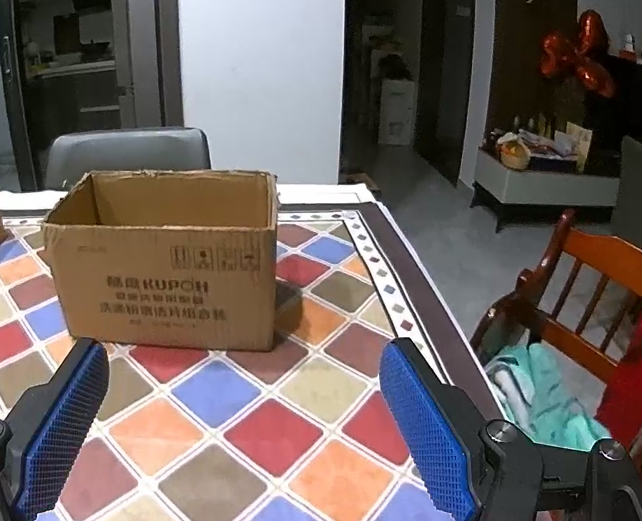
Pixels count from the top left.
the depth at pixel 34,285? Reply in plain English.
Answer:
Around 0.50 metres.
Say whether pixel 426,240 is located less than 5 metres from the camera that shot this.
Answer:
Yes.
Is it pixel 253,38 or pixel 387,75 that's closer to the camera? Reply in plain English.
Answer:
The nearer one is pixel 253,38.
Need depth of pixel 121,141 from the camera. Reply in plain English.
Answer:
0.82 metres from the camera.
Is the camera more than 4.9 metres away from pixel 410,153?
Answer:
No.
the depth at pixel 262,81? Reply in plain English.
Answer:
About 1.44 metres from the camera.
